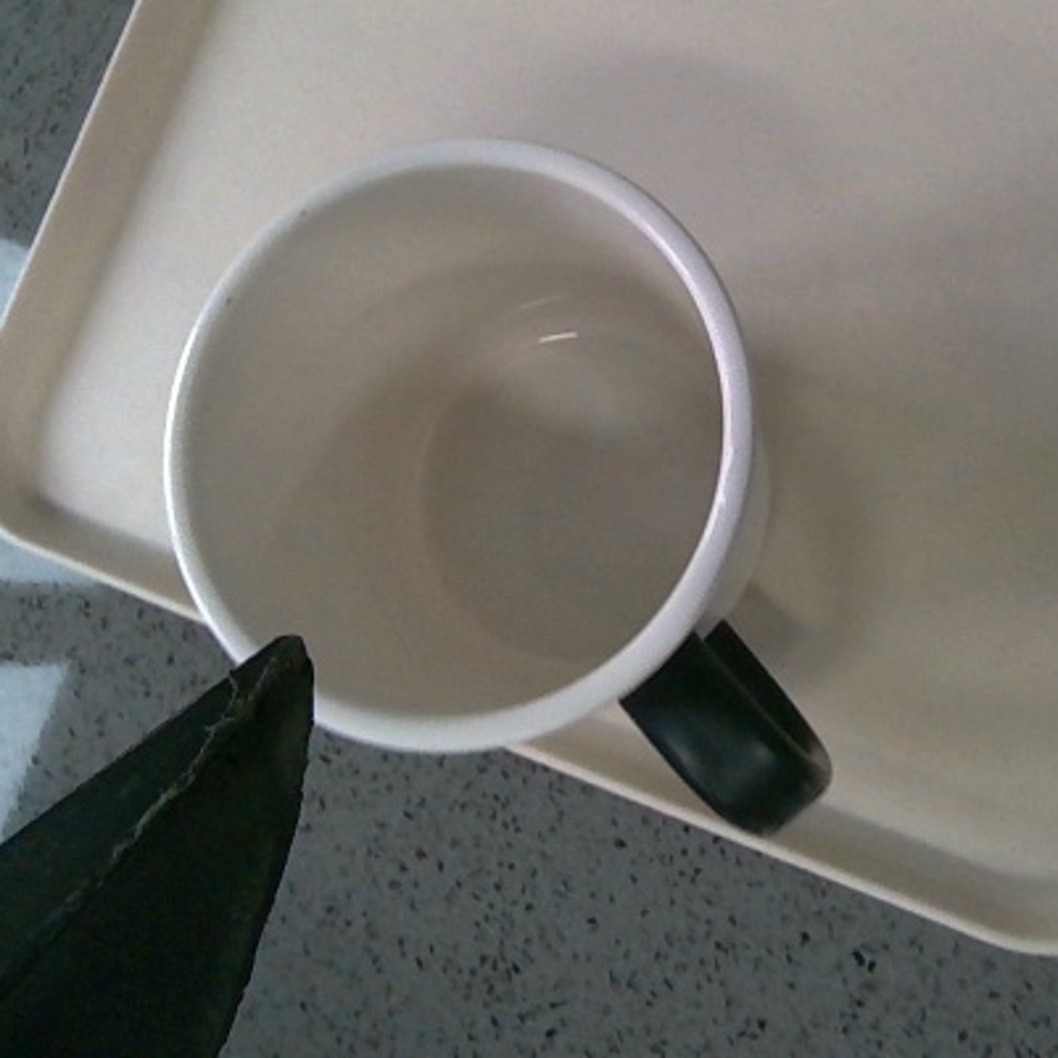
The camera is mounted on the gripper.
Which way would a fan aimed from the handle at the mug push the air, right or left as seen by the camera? left
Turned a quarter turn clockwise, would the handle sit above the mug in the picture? no
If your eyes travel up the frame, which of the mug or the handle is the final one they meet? the mug
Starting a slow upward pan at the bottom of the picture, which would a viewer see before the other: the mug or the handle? the handle
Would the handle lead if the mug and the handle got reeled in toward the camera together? yes
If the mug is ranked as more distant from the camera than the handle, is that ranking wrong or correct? correct
